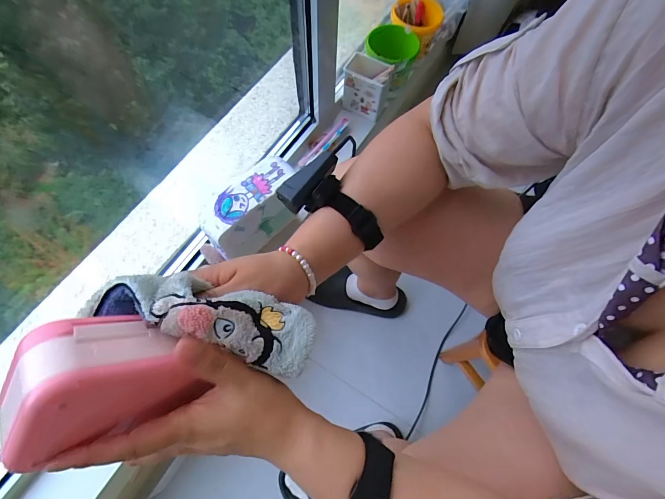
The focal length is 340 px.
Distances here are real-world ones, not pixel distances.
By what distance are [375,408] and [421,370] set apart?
5.76 inches

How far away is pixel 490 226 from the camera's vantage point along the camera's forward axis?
478 millimetres

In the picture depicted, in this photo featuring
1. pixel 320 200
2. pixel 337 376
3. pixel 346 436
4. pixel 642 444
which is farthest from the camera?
pixel 337 376

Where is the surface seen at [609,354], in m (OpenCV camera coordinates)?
(0.198, 0.075, 0.245)

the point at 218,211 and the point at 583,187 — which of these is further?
the point at 218,211

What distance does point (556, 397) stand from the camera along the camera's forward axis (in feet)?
0.975

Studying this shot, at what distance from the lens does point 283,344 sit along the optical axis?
0.252 m

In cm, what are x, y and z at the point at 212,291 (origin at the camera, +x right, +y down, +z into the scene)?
(-9.8, 3.4, 27.8)

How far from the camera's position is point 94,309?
0.244m

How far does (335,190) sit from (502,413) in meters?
0.349

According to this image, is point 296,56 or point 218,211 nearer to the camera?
point 218,211

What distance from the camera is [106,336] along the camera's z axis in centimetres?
22.4

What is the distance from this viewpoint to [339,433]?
28.2 centimetres

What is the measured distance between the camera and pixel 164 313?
0.234 meters

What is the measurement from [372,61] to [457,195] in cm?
57.0

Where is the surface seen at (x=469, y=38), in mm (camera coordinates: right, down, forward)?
(483, -746, 1212)

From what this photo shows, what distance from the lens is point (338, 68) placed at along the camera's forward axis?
1049 millimetres

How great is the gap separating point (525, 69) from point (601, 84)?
0.194 ft

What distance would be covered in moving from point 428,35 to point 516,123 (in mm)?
812

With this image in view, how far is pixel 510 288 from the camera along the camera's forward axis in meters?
0.357

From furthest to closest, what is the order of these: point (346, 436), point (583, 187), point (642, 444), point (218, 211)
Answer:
1. point (218, 211)
2. point (346, 436)
3. point (583, 187)
4. point (642, 444)

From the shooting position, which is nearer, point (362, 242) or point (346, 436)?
point (346, 436)

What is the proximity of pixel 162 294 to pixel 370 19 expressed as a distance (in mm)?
1153
